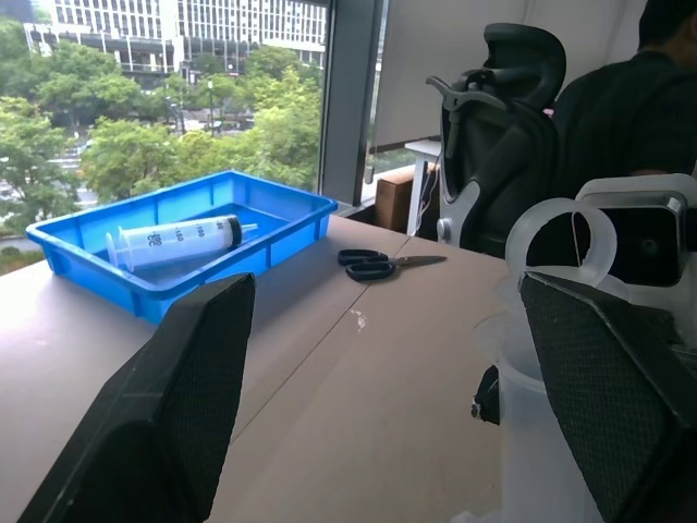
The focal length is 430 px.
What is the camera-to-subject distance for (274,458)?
0.313m

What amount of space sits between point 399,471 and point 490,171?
68.7cm

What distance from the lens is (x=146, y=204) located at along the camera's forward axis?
0.570m

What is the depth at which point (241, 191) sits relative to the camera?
2.288ft

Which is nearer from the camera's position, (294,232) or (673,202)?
(673,202)

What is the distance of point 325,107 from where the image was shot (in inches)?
46.50

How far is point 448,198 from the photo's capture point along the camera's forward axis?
3.037ft

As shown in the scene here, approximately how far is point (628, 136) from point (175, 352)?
987 millimetres

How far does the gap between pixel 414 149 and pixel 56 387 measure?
1003 mm

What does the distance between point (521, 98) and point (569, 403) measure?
3.008 feet

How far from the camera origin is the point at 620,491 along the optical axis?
66 millimetres

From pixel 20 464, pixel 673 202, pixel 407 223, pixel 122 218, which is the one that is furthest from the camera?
pixel 407 223

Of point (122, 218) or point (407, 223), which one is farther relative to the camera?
point (407, 223)

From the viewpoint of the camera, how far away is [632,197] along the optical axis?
175 mm

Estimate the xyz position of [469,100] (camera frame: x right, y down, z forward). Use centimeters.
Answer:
(24.5, -32.4, 87.3)

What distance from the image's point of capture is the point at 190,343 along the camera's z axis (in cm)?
6.6

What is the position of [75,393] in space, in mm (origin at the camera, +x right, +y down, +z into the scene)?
(-219, 106, 345)

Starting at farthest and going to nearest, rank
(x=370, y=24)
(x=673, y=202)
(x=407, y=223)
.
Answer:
(x=407, y=223) → (x=370, y=24) → (x=673, y=202)

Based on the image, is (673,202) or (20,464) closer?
(673,202)

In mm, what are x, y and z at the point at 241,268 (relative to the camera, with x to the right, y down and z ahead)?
(-120, 8, 487)

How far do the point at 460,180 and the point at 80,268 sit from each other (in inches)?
28.23

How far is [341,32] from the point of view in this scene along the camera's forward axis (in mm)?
1095

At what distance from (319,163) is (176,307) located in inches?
47.15
